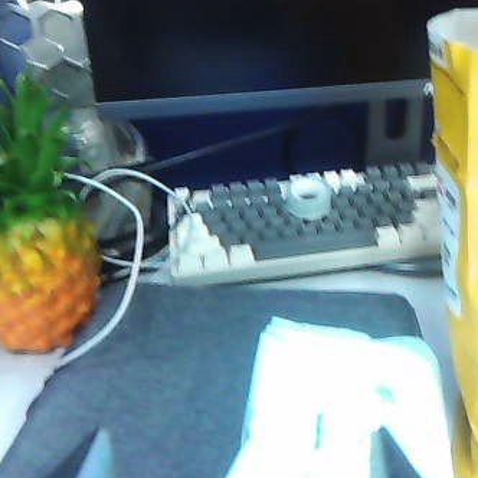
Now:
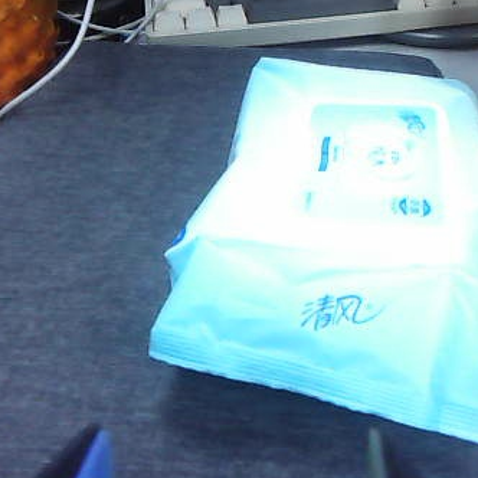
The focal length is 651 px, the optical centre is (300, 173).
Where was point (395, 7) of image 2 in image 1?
[375, 243]
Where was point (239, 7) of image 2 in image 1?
[247, 247]
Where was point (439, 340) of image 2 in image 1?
out of view
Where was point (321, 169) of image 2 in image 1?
[316, 446]
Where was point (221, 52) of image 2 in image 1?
[234, 293]
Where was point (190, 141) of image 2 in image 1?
[210, 391]
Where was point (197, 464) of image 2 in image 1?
out of view
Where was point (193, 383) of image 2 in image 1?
out of view
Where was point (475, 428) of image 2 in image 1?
out of view
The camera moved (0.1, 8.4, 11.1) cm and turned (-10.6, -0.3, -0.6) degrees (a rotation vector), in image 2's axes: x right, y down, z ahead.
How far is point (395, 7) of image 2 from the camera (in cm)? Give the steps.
In image 1: (375, 243)
Lens distortion: small
With the camera's turn undone = (375, 243) rotated by (10.6, 0.3, 0.6) degrees = (378, 123)
Parallax in y = 123 - 7 = 116 px
Pixels from centre = 123 - 173 = -50 px
Depth = (focal length × move down - pixels from centre × move ahead) / parallax = (651 × 8.4 - (-50) × 11.1) / 116 = (5468.4 - (-555)) / 116 = 6023.4 / 116 = 51.9 cm
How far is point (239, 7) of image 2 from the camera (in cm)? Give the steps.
In image 1: (247, 247)
Lens distortion: small
With the camera's turn undone = (247, 247) rotated by (10.6, 0.3, 0.6) degrees = (250, 126)
Parallax in y = 126 - 7 = 119 px
Pixels from centre = 126 - 173 = -47 px
Depth = (focal length × move down - pixels from centre × move ahead) / parallax = (651 × 8.4 - (-47) × 11.1) / 119 = (5468.4 - (-521.7)) / 119 = 5990.1 / 119 = 50.3 cm
